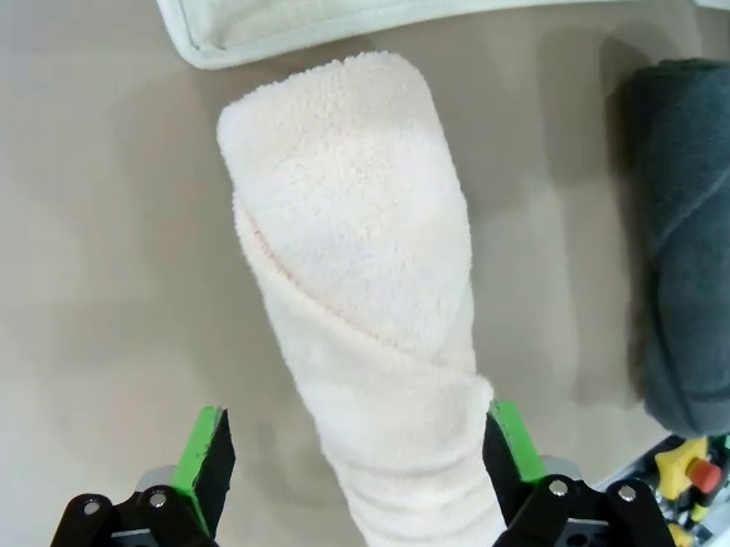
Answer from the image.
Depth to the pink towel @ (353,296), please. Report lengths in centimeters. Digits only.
14
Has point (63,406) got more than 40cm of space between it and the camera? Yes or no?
No.
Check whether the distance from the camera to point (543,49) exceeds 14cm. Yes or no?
Yes.
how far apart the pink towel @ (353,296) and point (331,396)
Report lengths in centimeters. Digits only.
4
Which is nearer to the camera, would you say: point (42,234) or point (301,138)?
point (301,138)
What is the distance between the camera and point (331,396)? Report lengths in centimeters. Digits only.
15
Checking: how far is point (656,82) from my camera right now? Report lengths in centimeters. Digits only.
18
